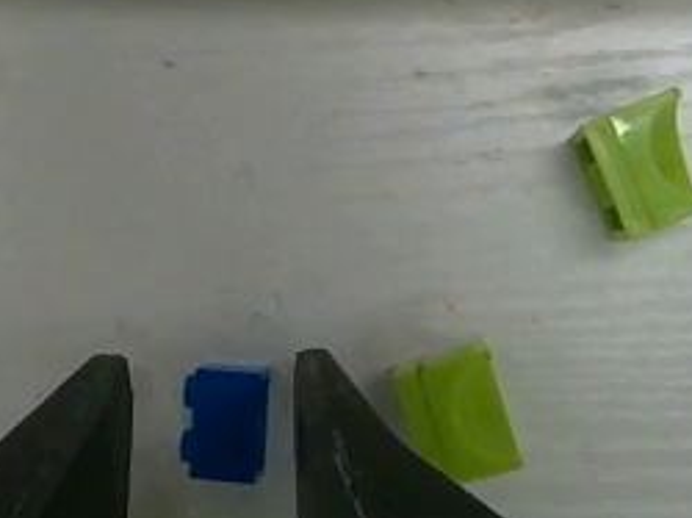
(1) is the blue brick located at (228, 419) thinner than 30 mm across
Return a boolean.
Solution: True
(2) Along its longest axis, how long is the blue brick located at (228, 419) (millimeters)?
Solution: 17
